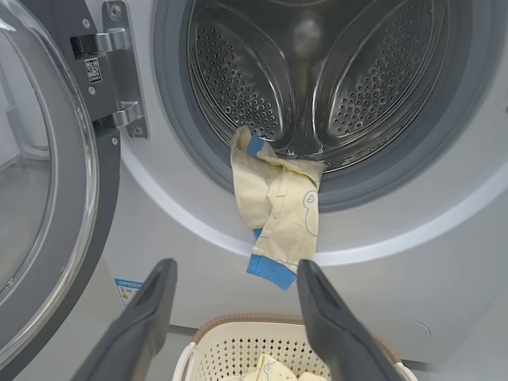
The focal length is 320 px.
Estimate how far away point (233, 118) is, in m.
0.455
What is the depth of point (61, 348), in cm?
57.8
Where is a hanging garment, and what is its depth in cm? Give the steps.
Position in the image: (278, 204)
Edge pixels: (237, 204), (318, 213)
Apparent span = √((318 - 237)² + (213 - 204)²) = 81 px
Real span ≈ 10.0 cm
Depth = focal length · real span / apparent span = 320 · 10.0 / 81 = 39.5 cm
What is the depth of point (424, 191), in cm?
36.6
